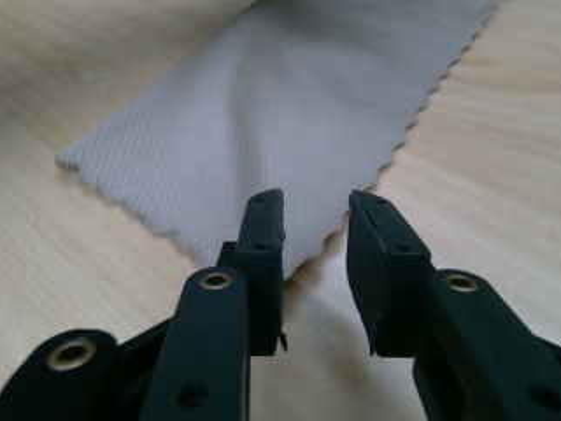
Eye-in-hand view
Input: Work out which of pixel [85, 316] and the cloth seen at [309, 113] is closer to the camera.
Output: Pixel [85, 316].
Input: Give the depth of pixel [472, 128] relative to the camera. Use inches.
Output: Approx. 7 inches.
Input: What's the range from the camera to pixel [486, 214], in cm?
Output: Approx. 14 centimetres.
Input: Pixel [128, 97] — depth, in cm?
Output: Approx. 20 centimetres.
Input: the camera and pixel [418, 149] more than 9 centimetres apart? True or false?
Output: True.
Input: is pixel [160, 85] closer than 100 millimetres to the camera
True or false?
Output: False.
